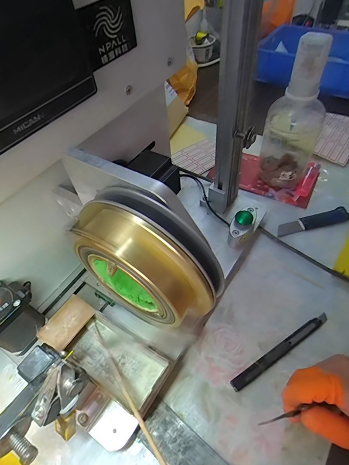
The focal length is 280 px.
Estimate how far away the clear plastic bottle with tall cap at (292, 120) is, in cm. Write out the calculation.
Edge pixels: (317, 32), (278, 188)
Real size parallel to the image plane: about 22.3 cm
Apparent size = sqrt((317 - 278)^2 + (188 - 32)^2) = 161 px
Depth = focal length * real size / apparent size = 280 * 22.3 / 161 = 38.8 cm
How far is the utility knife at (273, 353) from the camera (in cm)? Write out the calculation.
Edge pixels: (232, 388), (325, 315)
Real size parallel to the image plane: about 12.7 cm
Apparent size = sqrt((325 - 232)^2 + (388 - 315)^2) = 118 px
Depth = focal length * real size / apparent size = 280 * 12.7 / 118 = 30.1 cm
